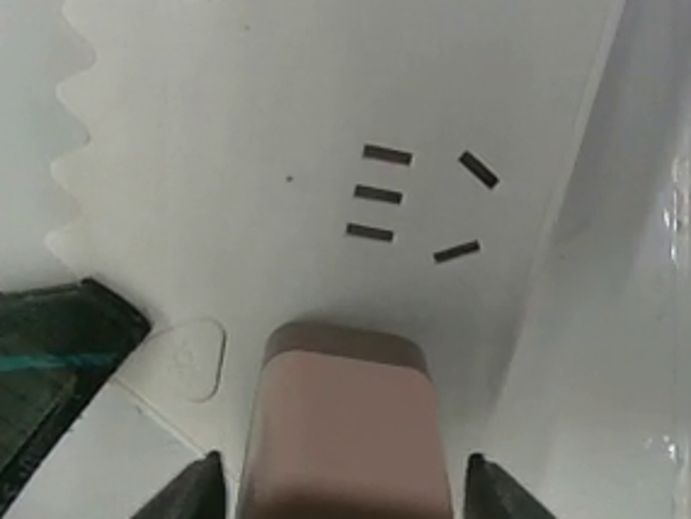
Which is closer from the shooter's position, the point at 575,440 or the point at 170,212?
the point at 170,212

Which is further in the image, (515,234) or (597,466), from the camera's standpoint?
(597,466)

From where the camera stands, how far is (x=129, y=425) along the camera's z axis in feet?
0.86

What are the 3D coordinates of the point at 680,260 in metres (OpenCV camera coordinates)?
(0.057, 0.000, 0.162)

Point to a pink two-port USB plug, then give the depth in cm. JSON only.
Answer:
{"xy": [345, 415], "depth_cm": 12.7}

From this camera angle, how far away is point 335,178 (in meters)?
0.15

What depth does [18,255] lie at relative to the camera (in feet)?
0.49

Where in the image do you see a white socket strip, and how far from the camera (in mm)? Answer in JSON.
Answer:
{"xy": [313, 56], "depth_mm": 140}

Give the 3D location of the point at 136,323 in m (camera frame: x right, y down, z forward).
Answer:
(-0.033, 0.010, 0.152)

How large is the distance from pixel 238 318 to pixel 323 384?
0.089 feet

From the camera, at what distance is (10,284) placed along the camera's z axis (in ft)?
0.50

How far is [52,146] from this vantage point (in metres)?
0.14

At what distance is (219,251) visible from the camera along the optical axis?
15.1 centimetres

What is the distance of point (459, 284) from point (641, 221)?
3.6cm

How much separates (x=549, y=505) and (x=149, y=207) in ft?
0.32

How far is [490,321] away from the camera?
6.21 inches

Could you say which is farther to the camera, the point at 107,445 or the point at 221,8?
the point at 107,445

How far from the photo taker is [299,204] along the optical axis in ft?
0.49
